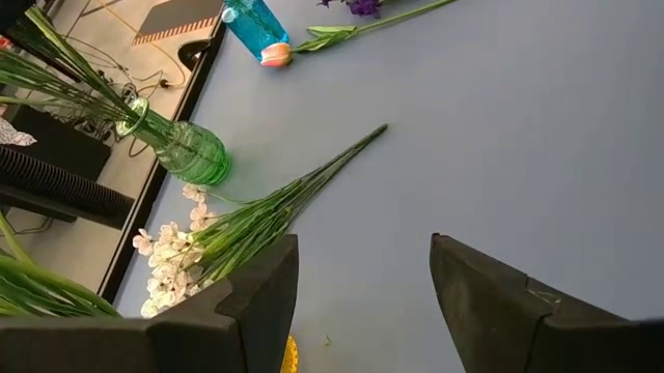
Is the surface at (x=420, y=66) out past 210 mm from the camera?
Yes.
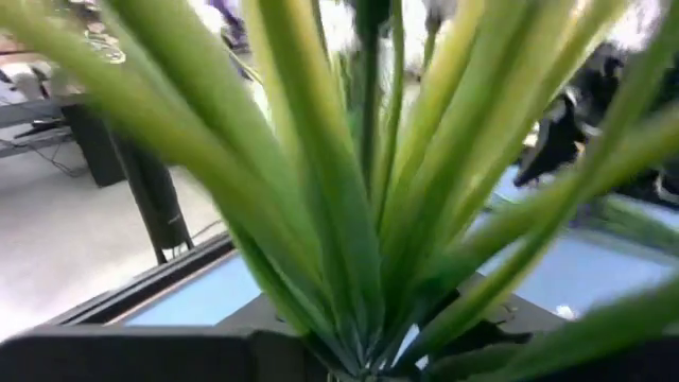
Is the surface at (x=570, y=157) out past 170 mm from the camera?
Yes.
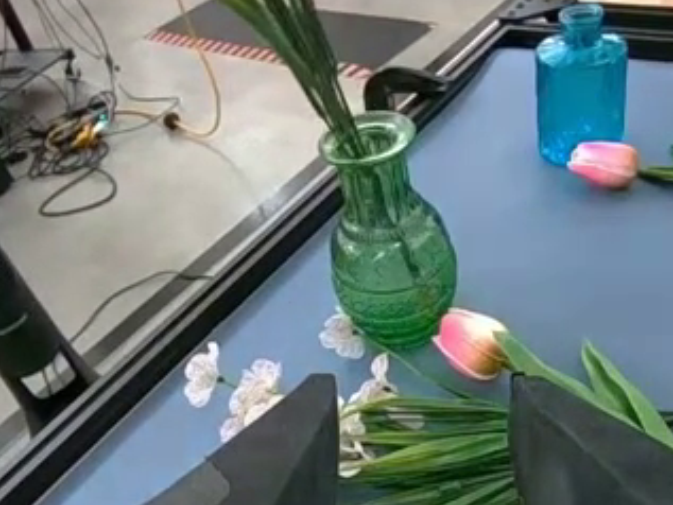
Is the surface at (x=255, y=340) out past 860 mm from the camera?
No.
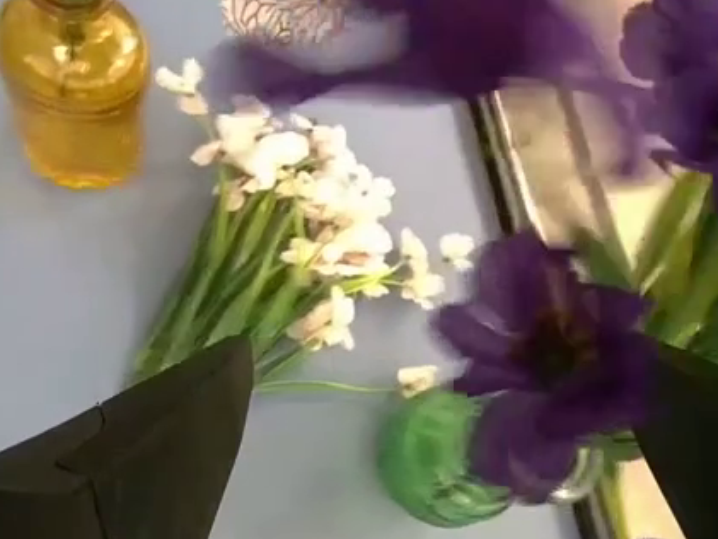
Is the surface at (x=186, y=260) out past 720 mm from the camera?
No.
